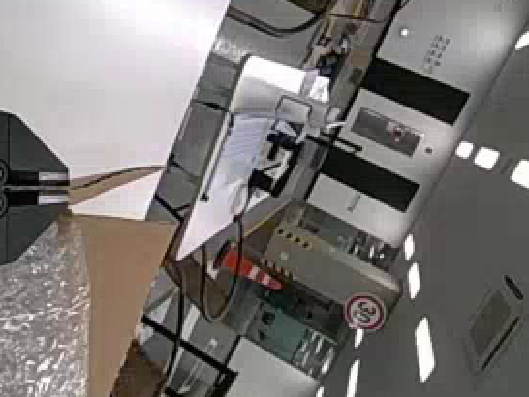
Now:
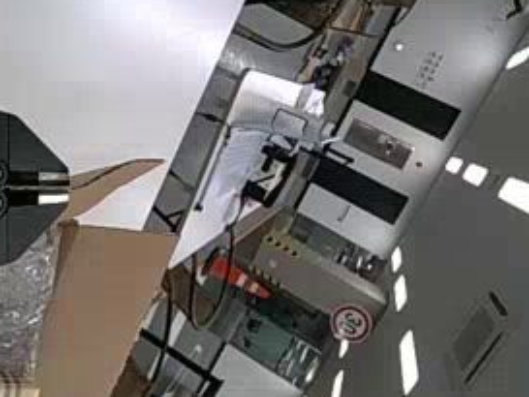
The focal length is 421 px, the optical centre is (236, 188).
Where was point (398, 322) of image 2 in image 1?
[412, 310]
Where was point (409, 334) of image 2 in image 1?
[424, 321]
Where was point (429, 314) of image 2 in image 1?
[444, 301]
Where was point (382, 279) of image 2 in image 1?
[395, 268]
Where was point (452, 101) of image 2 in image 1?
[460, 85]
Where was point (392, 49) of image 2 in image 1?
[397, 34]
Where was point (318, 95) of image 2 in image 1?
[323, 82]
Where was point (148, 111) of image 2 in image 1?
[143, 94]
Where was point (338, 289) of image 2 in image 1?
[351, 279]
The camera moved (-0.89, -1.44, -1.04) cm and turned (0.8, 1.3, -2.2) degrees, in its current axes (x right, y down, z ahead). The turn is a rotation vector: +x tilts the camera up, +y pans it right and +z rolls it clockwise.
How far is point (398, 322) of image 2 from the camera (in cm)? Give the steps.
In image 1: (412, 310)
Lens distortion: small
Without the rotation = (412, 310) rotated by (-0.8, -1.3, 2.2) degrees = (397, 322)
Disparity in x = 397 - 398 = -1 px, too small to triangulate
Depth by eye ≈ 649.7 cm
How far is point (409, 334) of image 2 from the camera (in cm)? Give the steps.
In image 1: (424, 321)
Lens distortion: small
Without the rotation = (424, 321) rotated by (-0.8, -1.3, 2.2) degrees = (408, 333)
Disparity in x = 408 - 409 = -1 px, too small to triangulate
Depth by eye ≈ 569.0 cm
